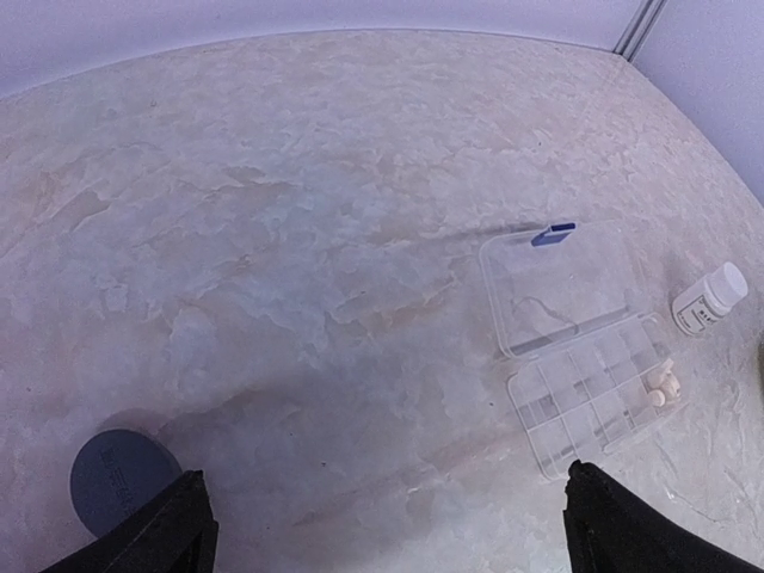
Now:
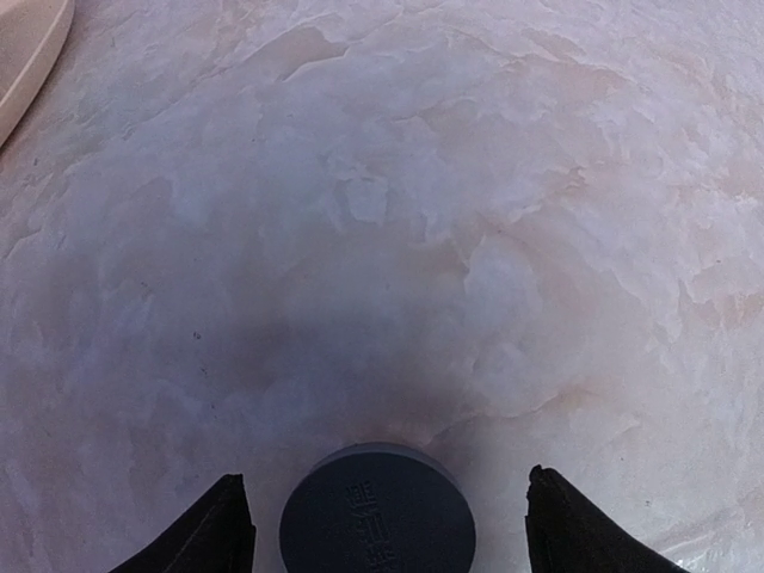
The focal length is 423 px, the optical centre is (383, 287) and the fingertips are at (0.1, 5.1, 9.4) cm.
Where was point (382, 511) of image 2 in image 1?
[121, 467]
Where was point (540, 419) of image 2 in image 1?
[223, 412]
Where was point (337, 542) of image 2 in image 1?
[99, 489]
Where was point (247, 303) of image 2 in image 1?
[54, 366]
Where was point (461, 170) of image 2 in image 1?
[169, 272]
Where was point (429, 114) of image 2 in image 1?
[153, 240]
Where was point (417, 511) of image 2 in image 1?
[139, 463]
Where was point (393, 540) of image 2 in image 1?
[129, 484]
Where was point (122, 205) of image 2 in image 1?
out of view
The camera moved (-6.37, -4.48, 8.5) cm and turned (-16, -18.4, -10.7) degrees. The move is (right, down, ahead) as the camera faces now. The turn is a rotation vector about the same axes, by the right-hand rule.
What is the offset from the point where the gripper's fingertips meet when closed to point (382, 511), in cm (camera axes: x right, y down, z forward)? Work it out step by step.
Same point in image 1: (121, 467)
Lens distortion: significant, but it mostly cancels in the depth
Without the rotation = (121, 467) rotated by (16, 18.4, 10.7) degrees = (278, 295)
Parallax in y = 295 - 511 = -216 px
Pixels from centre = 295 - 287 = 8 px
Depth = (focal length × move down - pixels from centre × move ahead) / parallax = (423 × (-4.48) - 8 × 8.5) / (-216) = (-1895.04 - 68) / (-216) = -1963.04 / (-216) = 9.1 cm
Right of the camera ≈ 0.0 cm
Down from the camera ≈ 5.4 cm
From the fingertips = (right, down, depth) - fingertips = (0.0, 5.4, 9.1) - (0.1, 5.1, 9.4) = (-0.1, 0.3, -0.3) cm
Between the fingers? yes
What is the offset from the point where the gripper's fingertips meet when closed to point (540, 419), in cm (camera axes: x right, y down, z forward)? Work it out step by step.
Same point in image 1: (223, 412)
Lens distortion: too large to triangulate
Depth by eye ≈ 11.7 cm
Right of the camera ≈ 4.7 cm
Down from the camera ≈ 4.0 cm
From the fingertips = (right, down, depth) - fingertips = (4.7, 4.0, 11.7) - (0.1, 5.1, 9.4) = (4.6, -1.1, 2.3) cm
Between the fingers? no
